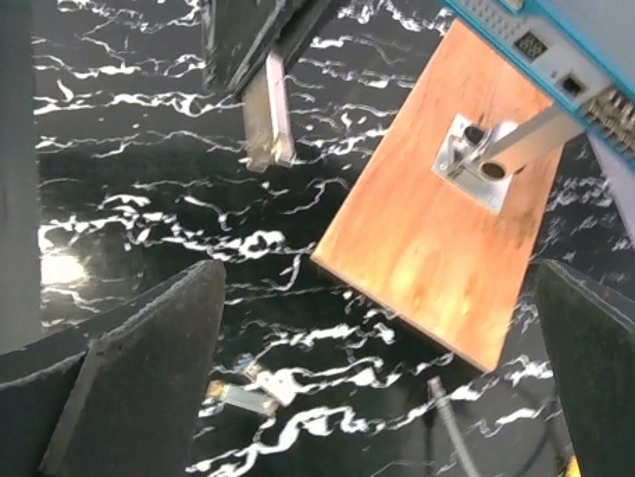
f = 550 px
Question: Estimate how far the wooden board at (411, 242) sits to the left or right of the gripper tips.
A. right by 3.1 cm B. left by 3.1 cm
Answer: A. right by 3.1 cm

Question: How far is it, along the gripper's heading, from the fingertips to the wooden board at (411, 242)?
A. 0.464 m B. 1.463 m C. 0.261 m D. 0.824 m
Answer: C. 0.261 m

